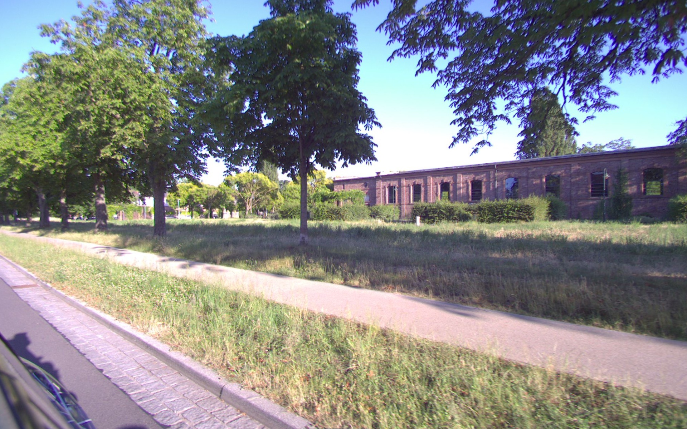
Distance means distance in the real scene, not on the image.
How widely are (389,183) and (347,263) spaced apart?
4620cm

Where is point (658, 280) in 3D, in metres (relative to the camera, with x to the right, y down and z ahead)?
(4.88, 1.00, 5.44)

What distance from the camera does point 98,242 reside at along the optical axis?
59.8 ft

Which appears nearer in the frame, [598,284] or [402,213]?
[598,284]

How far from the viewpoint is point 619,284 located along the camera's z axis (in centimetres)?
544

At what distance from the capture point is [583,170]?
37.6 m

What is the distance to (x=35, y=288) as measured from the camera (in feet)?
26.0

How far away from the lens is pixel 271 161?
13.6 meters

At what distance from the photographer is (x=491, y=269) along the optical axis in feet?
22.4

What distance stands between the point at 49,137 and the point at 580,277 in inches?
1143

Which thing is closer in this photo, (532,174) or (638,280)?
(638,280)

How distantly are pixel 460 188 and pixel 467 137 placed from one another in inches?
1577

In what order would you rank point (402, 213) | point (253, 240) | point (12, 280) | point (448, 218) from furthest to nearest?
point (402, 213), point (448, 218), point (253, 240), point (12, 280)

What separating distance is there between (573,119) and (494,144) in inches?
92.8

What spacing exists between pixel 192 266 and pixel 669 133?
39.9 m

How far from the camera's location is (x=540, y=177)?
40.3 metres

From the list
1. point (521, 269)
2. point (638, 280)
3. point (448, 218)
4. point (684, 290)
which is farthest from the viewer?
point (448, 218)

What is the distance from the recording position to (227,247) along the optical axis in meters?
13.0

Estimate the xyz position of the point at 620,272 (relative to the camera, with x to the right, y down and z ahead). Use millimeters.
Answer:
(4837, 991, 6103)

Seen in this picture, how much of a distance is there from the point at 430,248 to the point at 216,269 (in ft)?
21.3

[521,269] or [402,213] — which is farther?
[402,213]

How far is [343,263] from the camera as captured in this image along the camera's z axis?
855cm

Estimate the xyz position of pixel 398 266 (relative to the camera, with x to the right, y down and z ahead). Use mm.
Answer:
(1327, 1150, 7874)
